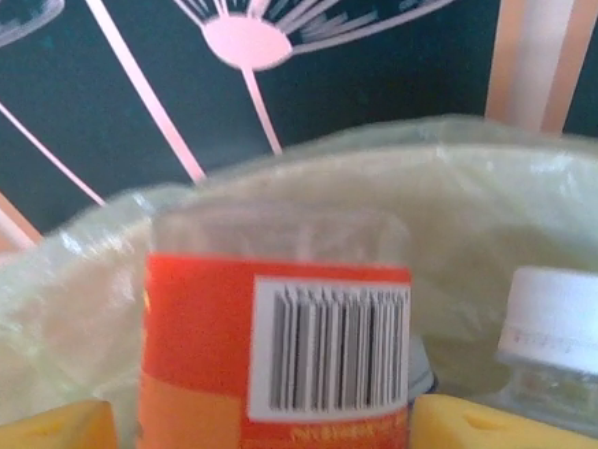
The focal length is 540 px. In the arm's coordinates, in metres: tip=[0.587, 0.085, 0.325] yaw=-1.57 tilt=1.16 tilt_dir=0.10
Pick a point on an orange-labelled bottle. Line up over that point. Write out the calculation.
Orange-labelled bottle: pixel (273, 357)
Going straight down, the gripper lands at: (262, 426)
Error right in the image ~ 0.006 m
Error up in the image ~ 0.004 m
Image right, in the arm's axes = (cos(yaw), sin(yaw)) = (cos(-1.57), sin(-1.57)) = (0.001, -1.000)
Image up, in the arm's axes = (-sin(yaw), cos(yaw)) = (1.000, 0.001)
Move = error right * image right + error up * image up = 0.006 * (0.001, -1.000) + 0.004 * (1.000, 0.001) = (0.004, -0.006) m
Goal = tip + move = (0.587, 0.085) + (0.004, -0.006) = (0.591, 0.079) m
Length of the move = sqrt(0.004**2 + (-0.006)**2) = 0.007 m
Already lined up (within 0.02 m)? 0.007 < 0.02, so yes
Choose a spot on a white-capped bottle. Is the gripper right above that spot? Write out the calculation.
White-capped bottle: pixel (579, 330)
Going straight down, the gripper lands at: (262, 426)
Error right in the image ~ 0.067 m
Error up in the image ~ 0.026 m
Image right, in the arm's axes = (cos(yaw), sin(yaw)) = (cos(-1.57), sin(-1.57)) = (0.001, -1.000)
Image up, in the arm's axes = (-sin(yaw), cos(yaw)) = (1.000, 0.001)
Move = error right * image right + error up * image up = 0.067 * (0.001, -1.000) + 0.026 * (1.000, 0.001) = (0.026, -0.067) m
Goal = tip + move = (0.587, 0.085) + (0.026, -0.067) = (0.613, 0.018) m
Length of the move = sqrt(0.026**2 + (-0.067)**2) = 0.072 m
Lined up (within 0.02 m)? 0.072 >= 0.02, so no
